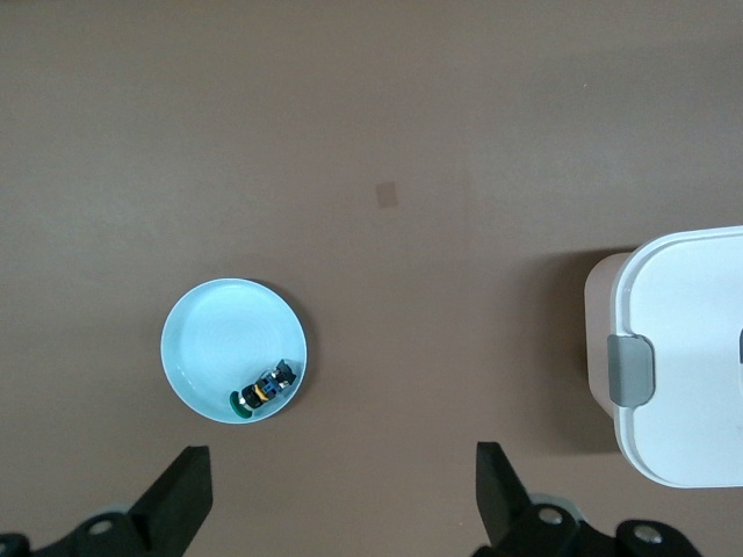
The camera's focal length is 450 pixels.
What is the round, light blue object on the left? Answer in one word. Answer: Plate
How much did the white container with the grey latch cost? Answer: The photo can't show what the container cost.
After a 0.25 metres push forward along its pointing axis, is the end effector still shy of the spot at (x=265, y=386)? Write 1 for yes and 0 for no. Answer: 1
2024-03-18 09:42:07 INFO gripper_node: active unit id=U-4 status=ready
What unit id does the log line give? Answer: The log line gives the unit id as U-4.
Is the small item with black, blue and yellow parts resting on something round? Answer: Yes, it is.
